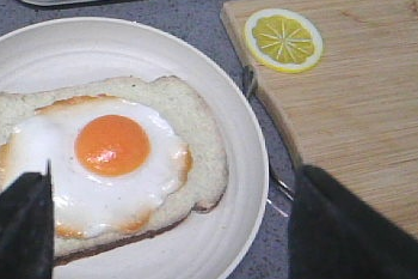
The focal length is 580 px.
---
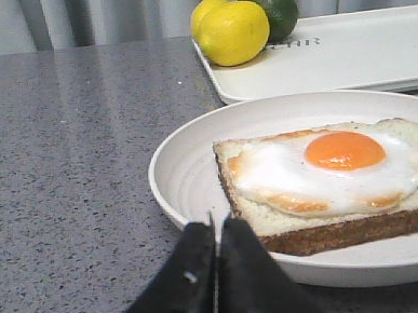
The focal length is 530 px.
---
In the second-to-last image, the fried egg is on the left.
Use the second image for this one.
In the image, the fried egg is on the right.
